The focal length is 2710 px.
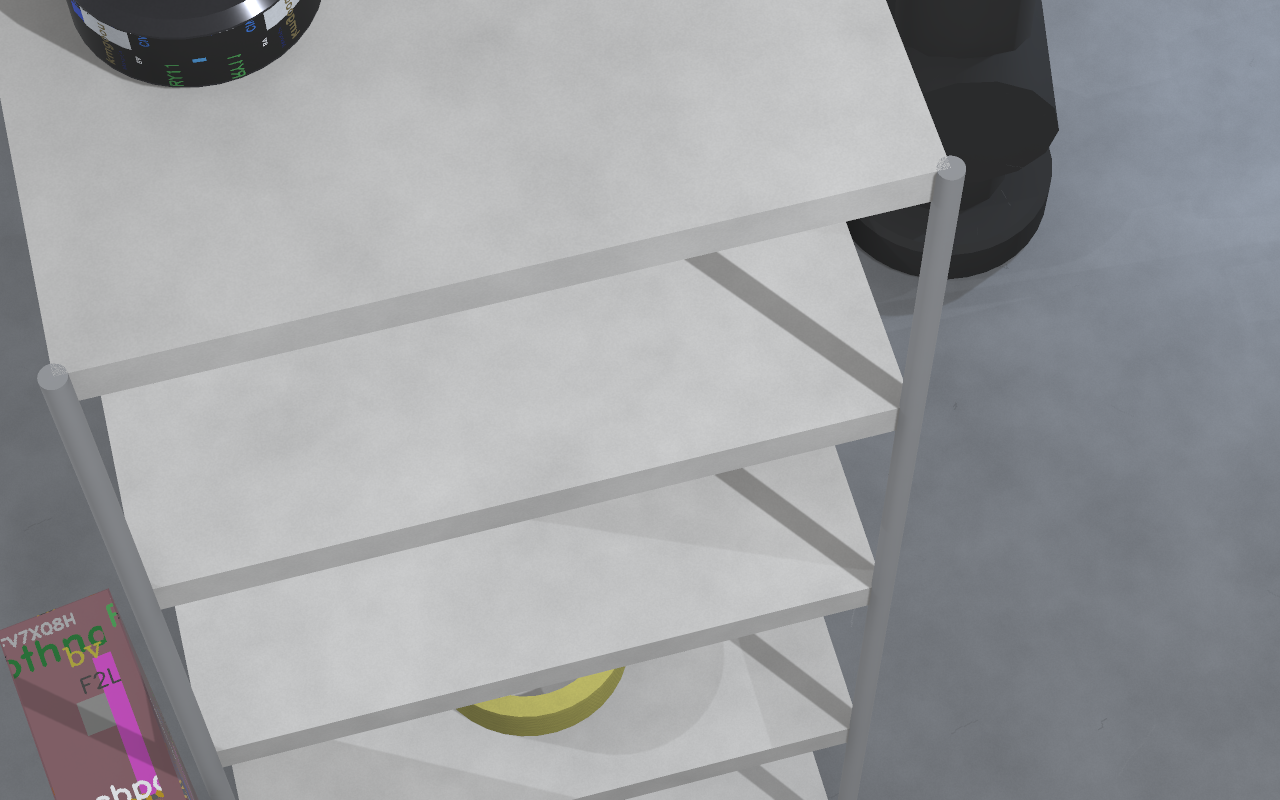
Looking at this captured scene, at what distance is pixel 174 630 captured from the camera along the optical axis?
1.494 metres

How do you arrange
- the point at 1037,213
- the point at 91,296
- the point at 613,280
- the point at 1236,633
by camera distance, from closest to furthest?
the point at 91,296
the point at 613,280
the point at 1236,633
the point at 1037,213

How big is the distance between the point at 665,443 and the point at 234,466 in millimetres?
158

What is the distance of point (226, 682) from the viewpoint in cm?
112.1

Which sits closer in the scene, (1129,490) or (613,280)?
(613,280)

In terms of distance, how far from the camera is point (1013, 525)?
4.991ft

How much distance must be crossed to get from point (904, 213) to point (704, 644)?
50.1 centimetres

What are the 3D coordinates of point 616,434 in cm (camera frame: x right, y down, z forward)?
(-0.9, 1.3, 99.8)

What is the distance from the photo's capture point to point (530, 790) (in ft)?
4.144

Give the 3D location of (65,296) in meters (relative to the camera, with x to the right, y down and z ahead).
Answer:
(-0.179, -0.032, 0.845)

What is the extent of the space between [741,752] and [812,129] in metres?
0.471

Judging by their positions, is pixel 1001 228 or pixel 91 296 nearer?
pixel 91 296

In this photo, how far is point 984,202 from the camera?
1.584 metres

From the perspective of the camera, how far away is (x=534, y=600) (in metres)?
1.138

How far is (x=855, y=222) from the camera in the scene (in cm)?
159.1

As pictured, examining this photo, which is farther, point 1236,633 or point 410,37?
point 1236,633

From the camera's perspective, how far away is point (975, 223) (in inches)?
62.08

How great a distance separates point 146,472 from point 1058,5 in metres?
0.875

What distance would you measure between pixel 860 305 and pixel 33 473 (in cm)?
67.7

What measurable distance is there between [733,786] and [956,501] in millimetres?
219

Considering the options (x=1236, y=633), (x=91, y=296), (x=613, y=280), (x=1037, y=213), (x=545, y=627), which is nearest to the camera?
(x=91, y=296)

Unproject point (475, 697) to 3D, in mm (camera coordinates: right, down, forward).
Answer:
(-68, 124, 1129)

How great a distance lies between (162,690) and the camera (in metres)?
1.477
